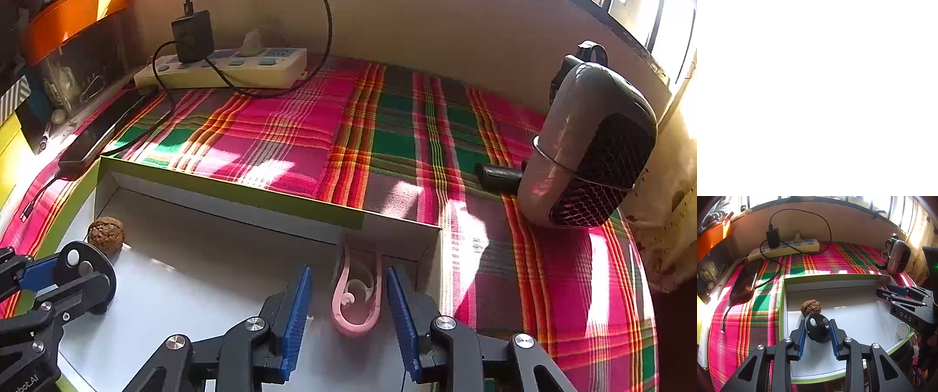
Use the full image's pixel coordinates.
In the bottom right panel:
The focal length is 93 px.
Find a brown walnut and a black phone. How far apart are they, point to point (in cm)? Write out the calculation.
Brown walnut: pixel (811, 307), depth ≈ 12.5 cm
Black phone: pixel (745, 280), depth ≈ 17.4 cm
Gap across the image ≈ 17.8 cm
Depth gap = 17.4 − 12.5 = 4.9 cm
Straight-line distance = √(gap across the image² + depth gap²) = √(17.8² + 4.9²) = 18.5 cm
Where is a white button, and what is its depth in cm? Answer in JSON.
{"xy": [817, 328], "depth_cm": 10.5}
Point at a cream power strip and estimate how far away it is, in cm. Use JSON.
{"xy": [787, 248], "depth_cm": 25.3}
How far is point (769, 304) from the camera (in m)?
0.154
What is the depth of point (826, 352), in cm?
11.1
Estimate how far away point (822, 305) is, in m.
0.155
